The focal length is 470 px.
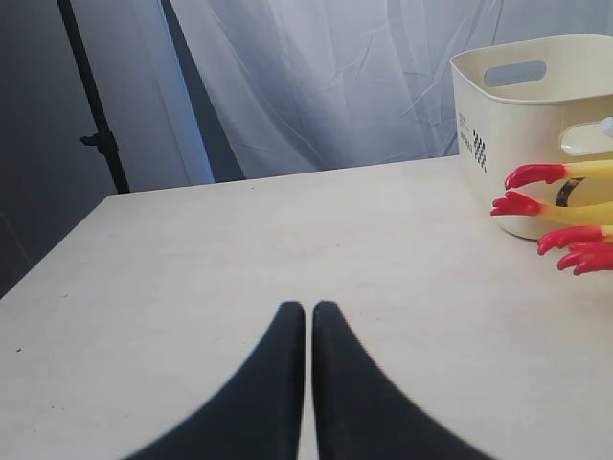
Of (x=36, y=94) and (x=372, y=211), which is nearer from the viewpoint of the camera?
(x=372, y=211)

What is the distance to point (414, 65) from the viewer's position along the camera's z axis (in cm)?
76.6

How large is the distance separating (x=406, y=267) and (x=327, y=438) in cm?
39.1

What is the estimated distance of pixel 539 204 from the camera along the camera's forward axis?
0.419 metres

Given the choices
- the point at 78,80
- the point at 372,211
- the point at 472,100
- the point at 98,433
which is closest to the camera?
the point at 98,433

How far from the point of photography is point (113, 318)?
1.526 feet

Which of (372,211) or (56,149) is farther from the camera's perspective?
(56,149)

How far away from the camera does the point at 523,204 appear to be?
418 millimetres

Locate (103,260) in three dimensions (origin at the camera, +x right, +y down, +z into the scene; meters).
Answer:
(-0.242, 0.062, 0.571)

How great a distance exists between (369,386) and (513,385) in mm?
292

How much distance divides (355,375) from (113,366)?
0.382 m

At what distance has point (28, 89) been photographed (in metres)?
0.986

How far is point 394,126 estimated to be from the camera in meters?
0.828

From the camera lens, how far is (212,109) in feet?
3.363

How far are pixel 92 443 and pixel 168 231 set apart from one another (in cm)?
30.8

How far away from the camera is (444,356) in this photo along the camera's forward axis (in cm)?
35.5

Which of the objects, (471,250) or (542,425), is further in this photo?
(471,250)

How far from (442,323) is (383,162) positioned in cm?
51.9

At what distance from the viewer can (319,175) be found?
687 millimetres

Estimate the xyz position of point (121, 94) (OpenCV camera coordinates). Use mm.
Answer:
(-402, -249, 1036)

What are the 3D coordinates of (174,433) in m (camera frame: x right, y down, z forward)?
(-0.018, 0.030, 0.064)

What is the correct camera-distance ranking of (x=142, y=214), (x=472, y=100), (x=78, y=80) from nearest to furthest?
(x=472, y=100) < (x=142, y=214) < (x=78, y=80)

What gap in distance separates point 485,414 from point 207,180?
0.938 m
